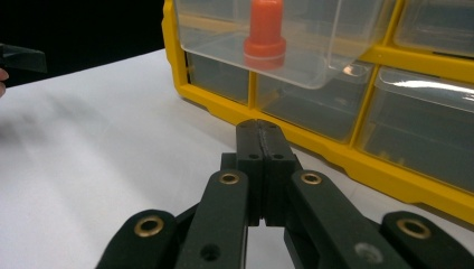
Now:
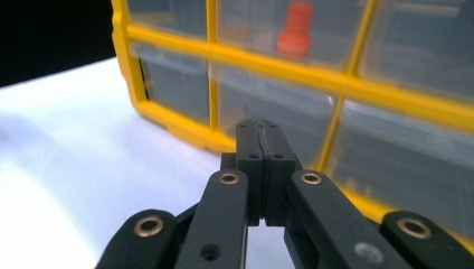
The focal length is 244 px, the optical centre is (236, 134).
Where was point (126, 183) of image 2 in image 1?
[172, 152]
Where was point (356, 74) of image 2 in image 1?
[392, 43]
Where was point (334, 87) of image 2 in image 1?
[371, 57]
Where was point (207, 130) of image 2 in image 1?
[245, 109]
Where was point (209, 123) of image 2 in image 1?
[247, 103]
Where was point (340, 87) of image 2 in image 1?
[376, 57]
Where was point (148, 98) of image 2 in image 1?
[189, 81]
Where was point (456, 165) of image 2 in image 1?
out of view
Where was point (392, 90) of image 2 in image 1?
[429, 56]
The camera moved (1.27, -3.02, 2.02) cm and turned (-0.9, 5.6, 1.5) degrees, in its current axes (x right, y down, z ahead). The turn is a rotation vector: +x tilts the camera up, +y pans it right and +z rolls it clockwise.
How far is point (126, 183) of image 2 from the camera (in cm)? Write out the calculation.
Match in image 1: (172, 152)
Lens distortion: small
Without the rotation = (172, 152) rotated by (0.9, -5.6, -1.5) degrees = (146, 151)
Parallax in y = 151 - 183 = -32 px
Pixels from centre = 151 - 134 = 17 px
Depth = (focal length * move down - pixels from centre * move ahead) / parallax = (244 * (-3.02) - 17 * 2.02) / (-32) = (-736.88 - 34.34) / (-32) = -771.22 / (-32) = 24.1 cm
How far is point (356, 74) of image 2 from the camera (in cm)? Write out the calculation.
Match in image 1: (392, 43)
Lens distortion: small
Without the rotation = (392, 43) rotated by (0.9, -5.6, -1.5) degrees = (359, 40)
Parallax in y = 40 - 74 = -34 px
Pixels from centre = 40 - 134 = -94 px
Depth = (focal length * move down - pixels from centre * move ahead) / parallax = (244 * (-3.02) - (-94) * 2.02) / (-34) = (-736.88 - (-189.88)) / (-34) = -547 / (-34) = 16.1 cm
